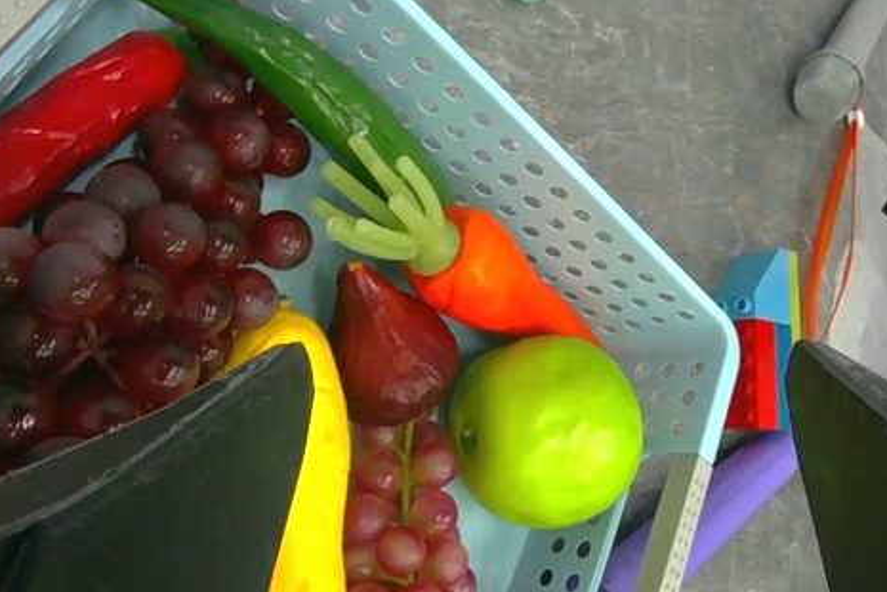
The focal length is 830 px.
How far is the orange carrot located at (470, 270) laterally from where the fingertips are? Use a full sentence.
The lateral offset of the orange carrot located at (470, 270) from the gripper fingertips is 1.2 inches left.
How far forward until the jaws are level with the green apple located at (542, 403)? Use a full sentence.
The gripper's remaining advance to be level with the green apple located at (542, 403) is 3.0 inches.
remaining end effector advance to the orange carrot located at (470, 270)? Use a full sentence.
The approach-axis offset between the TCP and the orange carrot located at (470, 270) is 4.3 inches.
